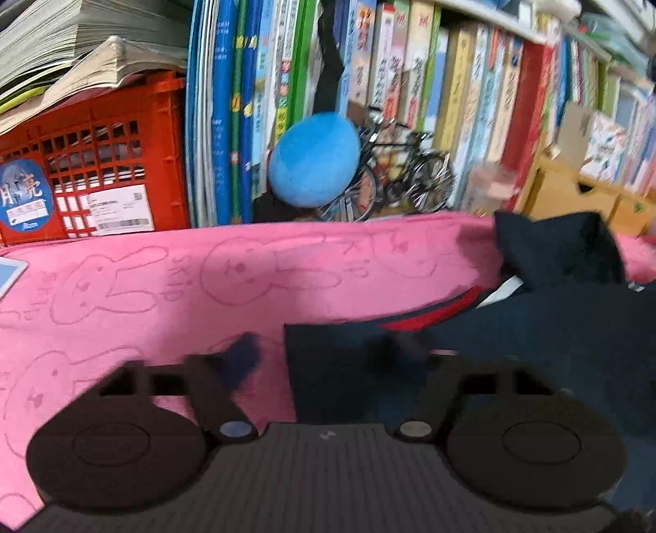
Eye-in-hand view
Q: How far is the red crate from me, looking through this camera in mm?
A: 170 mm
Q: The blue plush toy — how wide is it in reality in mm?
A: 60 mm
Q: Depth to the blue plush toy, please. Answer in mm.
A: 204 mm
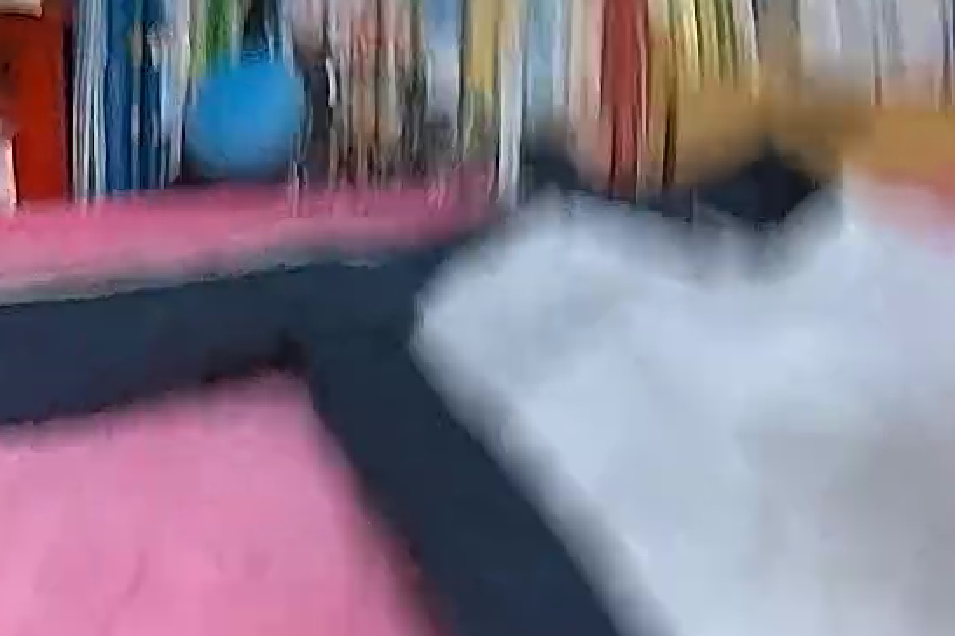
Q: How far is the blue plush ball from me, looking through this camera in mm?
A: 680 mm
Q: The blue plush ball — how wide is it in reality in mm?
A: 64 mm
